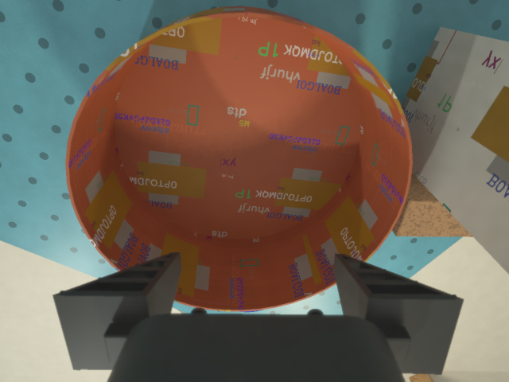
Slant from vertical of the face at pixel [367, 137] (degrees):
2 deg
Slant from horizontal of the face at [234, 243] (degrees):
88 deg
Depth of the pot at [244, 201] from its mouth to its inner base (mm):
76 millimeters
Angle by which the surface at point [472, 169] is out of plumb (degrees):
0 deg
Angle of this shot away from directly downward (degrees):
32 deg
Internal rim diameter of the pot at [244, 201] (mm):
188 millimeters
